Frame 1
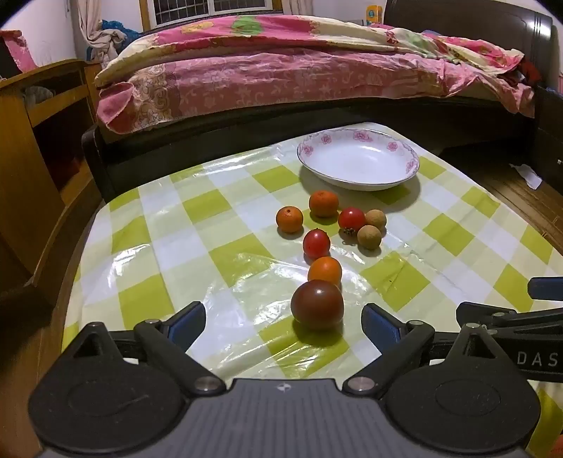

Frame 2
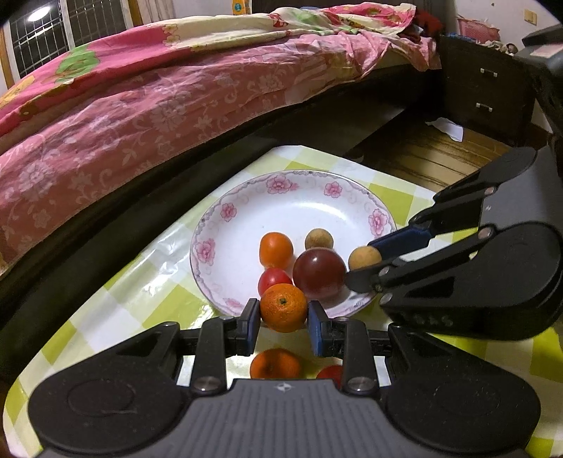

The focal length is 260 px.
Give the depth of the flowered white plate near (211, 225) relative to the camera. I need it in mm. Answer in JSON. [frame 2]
{"value_mm": 252}
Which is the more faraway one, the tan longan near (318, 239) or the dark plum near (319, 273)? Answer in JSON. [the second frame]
{"value": "tan longan"}
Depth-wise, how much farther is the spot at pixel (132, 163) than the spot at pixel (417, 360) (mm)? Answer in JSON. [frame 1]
{"value_mm": 301}
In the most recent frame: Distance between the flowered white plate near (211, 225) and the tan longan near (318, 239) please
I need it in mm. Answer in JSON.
{"value_mm": 107}
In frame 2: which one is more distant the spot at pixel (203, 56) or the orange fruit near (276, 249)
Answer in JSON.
{"value": "spot at pixel (203, 56)"}
